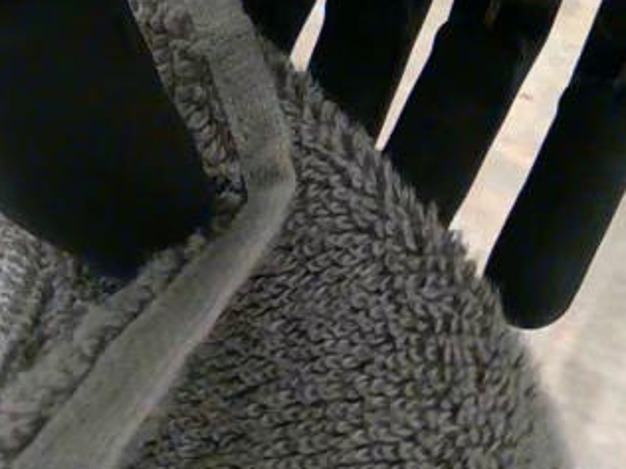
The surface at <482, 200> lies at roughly 758 mm from the camera.
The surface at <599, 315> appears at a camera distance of 690 mm.
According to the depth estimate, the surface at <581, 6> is 720 mm from the camera.
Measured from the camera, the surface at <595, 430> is 681 mm away.
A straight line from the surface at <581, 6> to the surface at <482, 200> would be 191 mm long.
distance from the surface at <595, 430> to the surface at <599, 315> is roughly 101 mm
